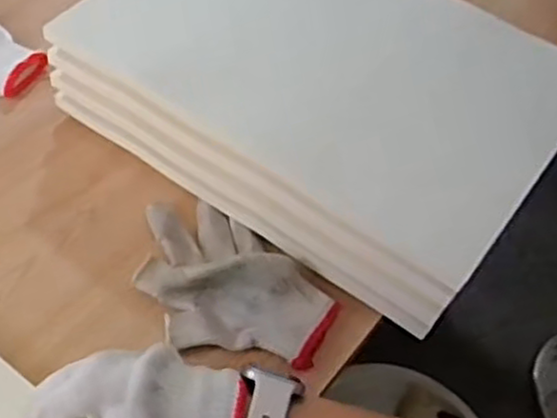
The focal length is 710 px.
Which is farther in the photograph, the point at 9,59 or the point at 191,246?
the point at 9,59

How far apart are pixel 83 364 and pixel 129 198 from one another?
19.9 centimetres

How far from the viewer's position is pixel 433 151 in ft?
1.879

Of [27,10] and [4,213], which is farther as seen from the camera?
[27,10]

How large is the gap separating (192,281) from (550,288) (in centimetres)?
115.5

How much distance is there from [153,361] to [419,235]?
0.213 metres

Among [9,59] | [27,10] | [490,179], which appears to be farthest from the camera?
[27,10]

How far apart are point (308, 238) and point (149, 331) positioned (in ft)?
0.454

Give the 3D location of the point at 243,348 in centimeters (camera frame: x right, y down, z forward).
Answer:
(-2.6, 10.1, 51.9)

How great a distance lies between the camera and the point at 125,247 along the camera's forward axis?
55.7cm

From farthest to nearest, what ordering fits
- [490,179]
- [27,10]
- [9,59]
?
1. [27,10]
2. [9,59]
3. [490,179]

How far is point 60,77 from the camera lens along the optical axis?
0.600 m

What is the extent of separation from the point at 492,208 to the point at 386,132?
10.6 centimetres

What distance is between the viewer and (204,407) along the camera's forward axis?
394mm

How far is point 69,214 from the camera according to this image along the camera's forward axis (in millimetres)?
567

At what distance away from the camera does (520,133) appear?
22.35 inches

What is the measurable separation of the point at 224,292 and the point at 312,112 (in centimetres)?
16.5

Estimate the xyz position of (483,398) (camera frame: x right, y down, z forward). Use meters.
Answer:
(0.367, 0.351, 1.398)

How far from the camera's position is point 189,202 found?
594mm

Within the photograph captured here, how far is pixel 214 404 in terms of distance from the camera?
0.396 metres

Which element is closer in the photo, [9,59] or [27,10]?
[9,59]

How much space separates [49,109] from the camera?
635mm

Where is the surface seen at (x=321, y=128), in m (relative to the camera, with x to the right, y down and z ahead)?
(0.031, -0.064, 0.592)
